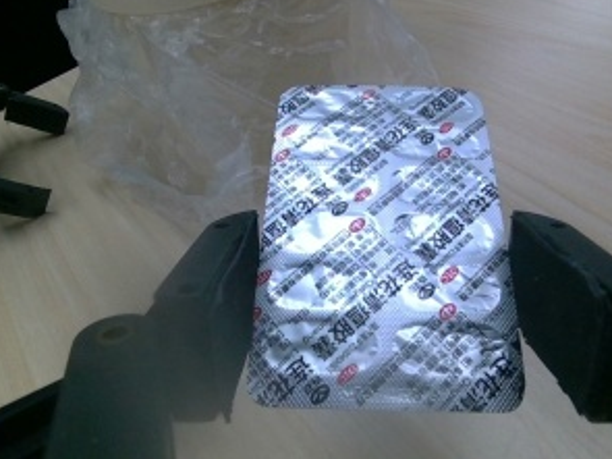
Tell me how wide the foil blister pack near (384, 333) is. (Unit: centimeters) 4.9cm
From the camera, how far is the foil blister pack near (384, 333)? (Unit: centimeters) 8.3cm
